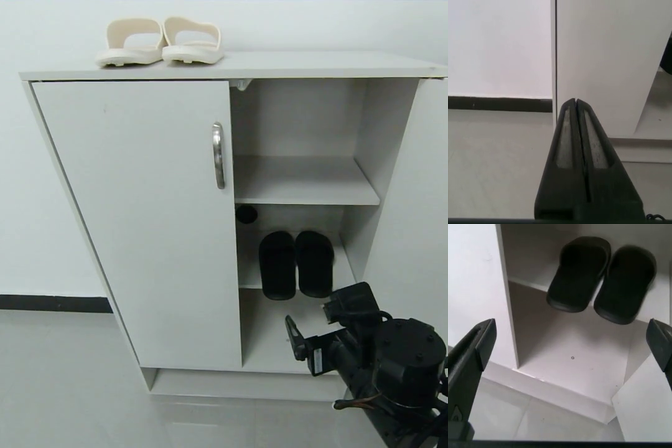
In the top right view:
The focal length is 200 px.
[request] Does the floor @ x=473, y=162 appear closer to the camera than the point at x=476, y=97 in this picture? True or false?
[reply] true
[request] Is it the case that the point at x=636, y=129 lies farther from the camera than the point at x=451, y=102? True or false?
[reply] false
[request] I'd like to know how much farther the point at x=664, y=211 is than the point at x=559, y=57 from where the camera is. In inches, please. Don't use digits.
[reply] six inches
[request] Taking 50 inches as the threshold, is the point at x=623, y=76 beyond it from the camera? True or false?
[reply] false
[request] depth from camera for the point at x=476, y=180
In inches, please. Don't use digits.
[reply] twenty-nine inches
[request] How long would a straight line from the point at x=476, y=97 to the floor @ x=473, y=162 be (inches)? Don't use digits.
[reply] thirteen inches
